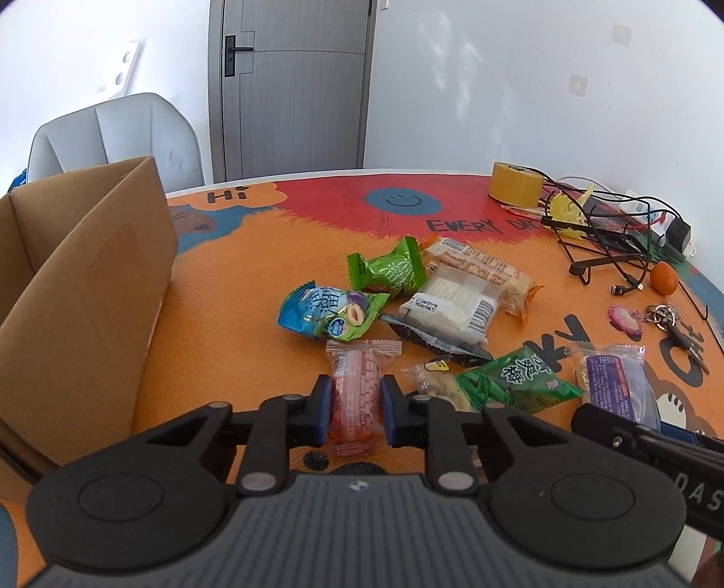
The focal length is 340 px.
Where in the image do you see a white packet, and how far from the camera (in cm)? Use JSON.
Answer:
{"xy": [453, 305], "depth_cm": 18.4}

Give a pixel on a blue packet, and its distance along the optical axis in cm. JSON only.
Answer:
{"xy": [331, 310], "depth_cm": 18.2}

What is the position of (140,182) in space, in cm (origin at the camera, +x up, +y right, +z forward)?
(7.0, -12.6, 15.7)

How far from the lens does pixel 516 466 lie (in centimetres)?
6.0

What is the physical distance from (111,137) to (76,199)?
26.01 inches

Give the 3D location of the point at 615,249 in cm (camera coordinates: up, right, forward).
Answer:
(7.2, 35.0, 35.5)

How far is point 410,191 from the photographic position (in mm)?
418

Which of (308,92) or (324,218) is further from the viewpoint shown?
(308,92)

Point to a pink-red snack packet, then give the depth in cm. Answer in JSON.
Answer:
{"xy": [358, 385], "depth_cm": 13.9}

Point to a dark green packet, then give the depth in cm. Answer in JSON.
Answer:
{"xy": [516, 378], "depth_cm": 14.4}

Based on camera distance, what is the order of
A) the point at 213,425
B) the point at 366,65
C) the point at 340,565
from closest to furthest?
the point at 340,565 → the point at 213,425 → the point at 366,65

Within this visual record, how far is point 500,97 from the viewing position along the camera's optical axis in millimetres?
805

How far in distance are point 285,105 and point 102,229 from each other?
1727mm

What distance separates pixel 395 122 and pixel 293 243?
4.575 feet

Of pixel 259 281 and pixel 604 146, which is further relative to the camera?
pixel 604 146

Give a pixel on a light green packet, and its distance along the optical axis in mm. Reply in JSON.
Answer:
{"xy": [389, 272], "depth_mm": 211}

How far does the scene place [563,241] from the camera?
347 millimetres

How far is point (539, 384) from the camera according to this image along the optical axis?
0.14 metres

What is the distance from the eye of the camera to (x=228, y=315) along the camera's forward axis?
0.21m

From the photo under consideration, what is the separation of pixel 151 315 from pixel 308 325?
0.09 meters

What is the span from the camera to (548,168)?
725 millimetres

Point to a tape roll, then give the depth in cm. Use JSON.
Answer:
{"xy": [516, 183], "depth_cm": 40.1}

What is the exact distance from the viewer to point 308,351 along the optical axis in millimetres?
192
